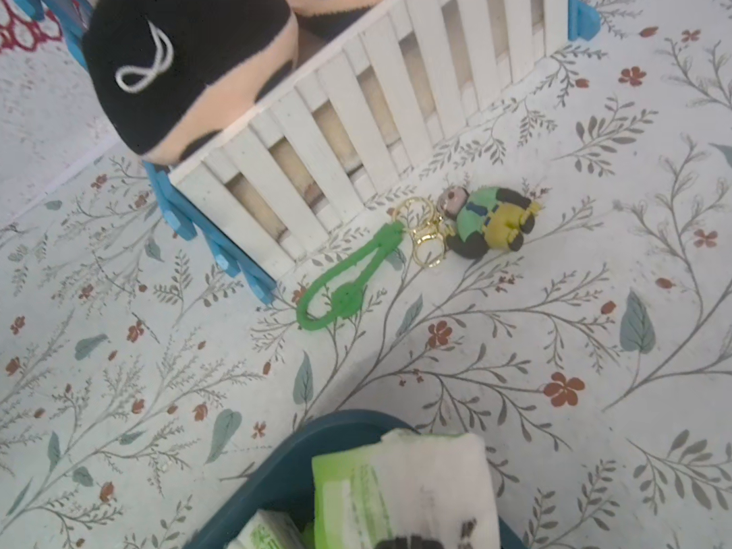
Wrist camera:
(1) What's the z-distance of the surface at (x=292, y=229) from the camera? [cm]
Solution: 31.7 centimeters.
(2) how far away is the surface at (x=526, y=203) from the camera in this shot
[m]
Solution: 0.263 meters.
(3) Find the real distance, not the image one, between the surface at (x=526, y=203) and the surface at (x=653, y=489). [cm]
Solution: 15.4 centimeters.
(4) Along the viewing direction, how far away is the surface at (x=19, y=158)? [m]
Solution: 0.544 meters.
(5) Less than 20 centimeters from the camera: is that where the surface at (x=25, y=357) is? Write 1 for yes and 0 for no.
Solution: 0
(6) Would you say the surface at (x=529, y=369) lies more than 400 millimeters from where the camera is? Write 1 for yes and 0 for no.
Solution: 0
